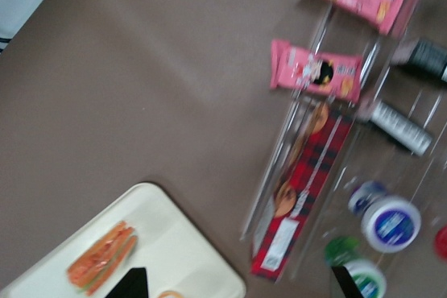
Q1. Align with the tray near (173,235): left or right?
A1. left

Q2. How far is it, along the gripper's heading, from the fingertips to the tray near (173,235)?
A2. ~0.350 metres

